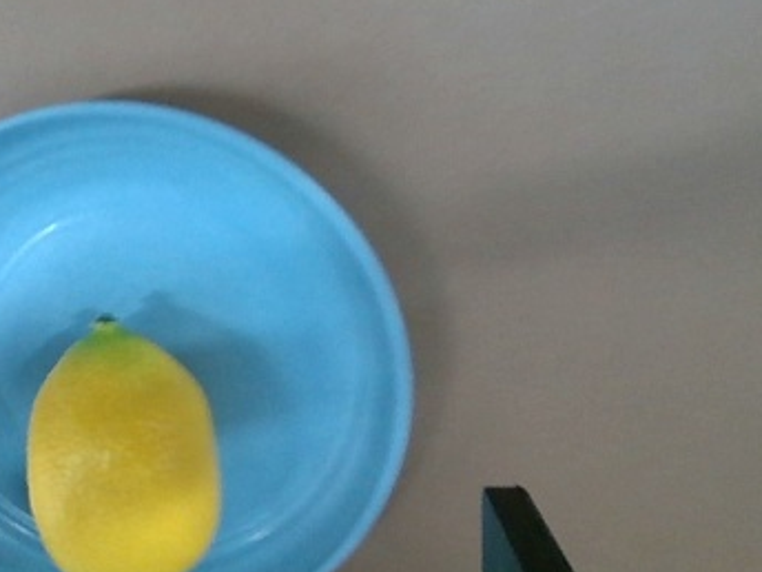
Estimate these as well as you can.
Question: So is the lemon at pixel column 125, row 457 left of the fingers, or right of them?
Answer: Left

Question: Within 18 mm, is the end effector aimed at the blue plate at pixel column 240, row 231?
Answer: No

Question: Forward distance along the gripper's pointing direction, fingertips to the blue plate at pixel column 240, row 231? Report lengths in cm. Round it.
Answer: About 13 cm

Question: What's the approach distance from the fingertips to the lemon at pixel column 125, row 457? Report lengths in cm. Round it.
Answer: About 9 cm

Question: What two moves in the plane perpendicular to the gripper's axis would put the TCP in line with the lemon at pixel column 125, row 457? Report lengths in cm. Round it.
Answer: Left: 4 cm; down: 3 cm

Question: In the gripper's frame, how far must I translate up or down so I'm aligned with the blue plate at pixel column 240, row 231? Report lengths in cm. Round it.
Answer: Up: 3 cm

